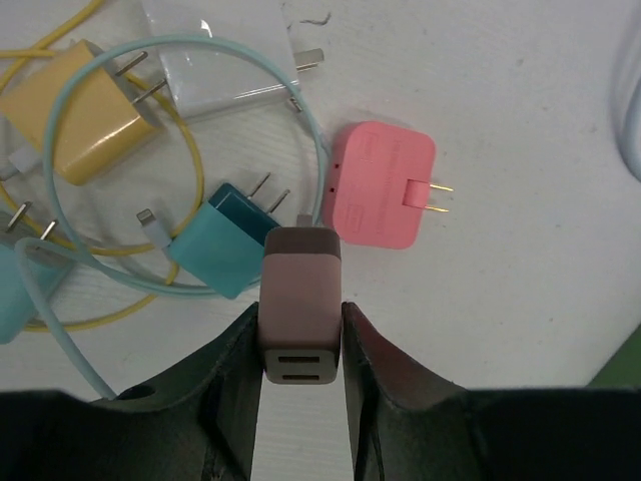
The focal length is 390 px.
Operator: If the picture were rotated 270 degrees clockwise, would the pink adapter at [377, 189] appear below or above the brown adapter at [107, 120]?
Robot: above
Operator: If the photo were cut along a vertical line running between the brown adapter at [107, 120] and the pink adapter at [377, 189], which piece would hold the brown adapter at [107, 120], the right or left one?
Robot: left
